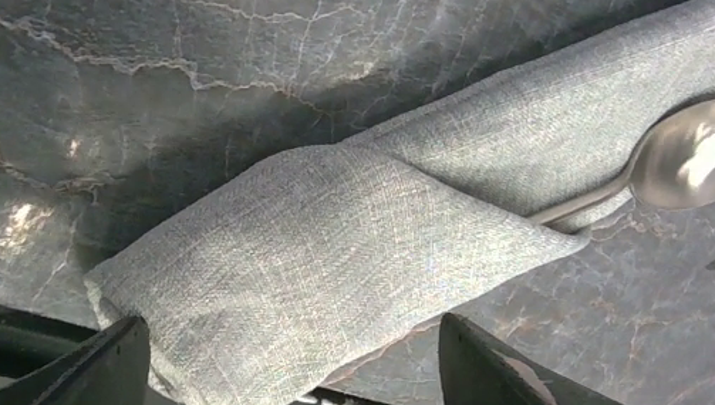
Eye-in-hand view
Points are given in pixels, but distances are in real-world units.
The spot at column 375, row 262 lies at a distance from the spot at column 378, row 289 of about 0.5 in.
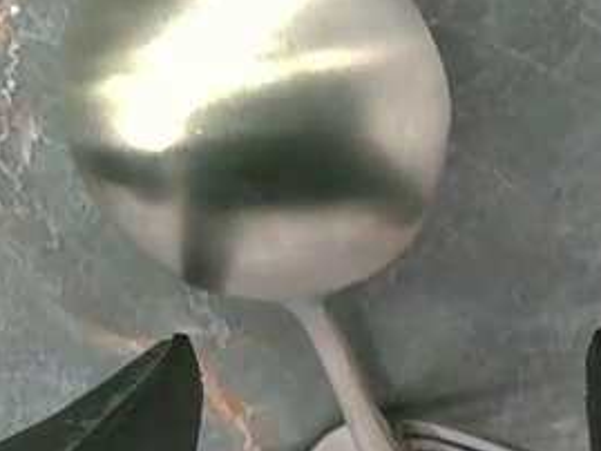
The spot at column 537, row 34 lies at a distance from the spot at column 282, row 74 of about 1.5 in.
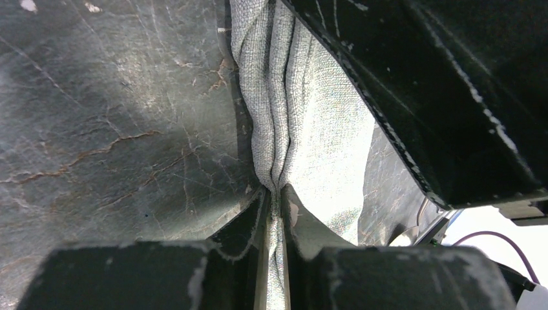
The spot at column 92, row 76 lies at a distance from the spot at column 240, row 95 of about 2.1 in.
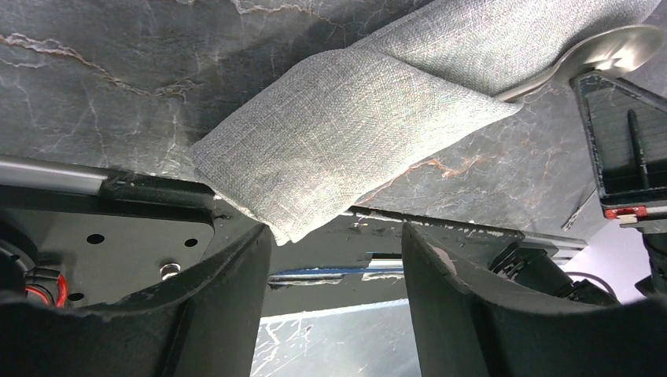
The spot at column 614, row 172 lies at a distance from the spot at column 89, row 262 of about 11.8 in.
